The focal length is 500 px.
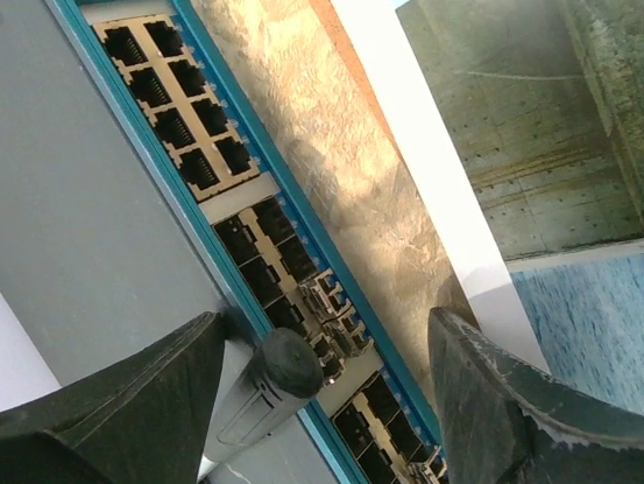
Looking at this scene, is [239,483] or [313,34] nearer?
[313,34]

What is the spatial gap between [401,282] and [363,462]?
2.21 inches

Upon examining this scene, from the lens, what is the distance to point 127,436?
0.259 ft

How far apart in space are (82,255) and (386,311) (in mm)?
130

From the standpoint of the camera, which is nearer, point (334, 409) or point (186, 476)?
point (186, 476)

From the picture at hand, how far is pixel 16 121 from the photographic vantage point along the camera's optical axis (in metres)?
0.194

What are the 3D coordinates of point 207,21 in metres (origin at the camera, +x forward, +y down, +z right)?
(0.164, -0.072, -0.037)

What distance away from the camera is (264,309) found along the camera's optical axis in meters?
0.150

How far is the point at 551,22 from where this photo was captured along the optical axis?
9.1 centimetres

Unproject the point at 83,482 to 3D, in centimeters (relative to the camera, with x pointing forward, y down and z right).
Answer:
(6.6, 3.1, -3.0)

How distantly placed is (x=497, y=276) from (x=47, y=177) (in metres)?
0.171

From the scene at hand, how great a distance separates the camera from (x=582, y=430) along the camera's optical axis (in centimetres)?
6.0

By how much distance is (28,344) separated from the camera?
14.76 inches

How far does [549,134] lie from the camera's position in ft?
0.329

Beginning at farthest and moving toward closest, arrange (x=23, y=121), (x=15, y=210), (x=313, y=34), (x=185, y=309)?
(x=15, y=210) → (x=23, y=121) → (x=185, y=309) → (x=313, y=34)

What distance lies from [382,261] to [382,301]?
0.052ft

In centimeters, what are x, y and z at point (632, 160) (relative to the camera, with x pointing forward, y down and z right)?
(9.1, -1.6, 6.0)

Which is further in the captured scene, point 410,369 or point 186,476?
point 410,369

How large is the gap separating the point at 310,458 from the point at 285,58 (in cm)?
12.0

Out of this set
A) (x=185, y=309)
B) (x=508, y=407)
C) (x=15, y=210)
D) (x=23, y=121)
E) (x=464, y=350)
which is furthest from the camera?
(x=15, y=210)

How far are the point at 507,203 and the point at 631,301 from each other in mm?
34

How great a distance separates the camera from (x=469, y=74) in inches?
4.20

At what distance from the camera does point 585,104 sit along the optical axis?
93 millimetres
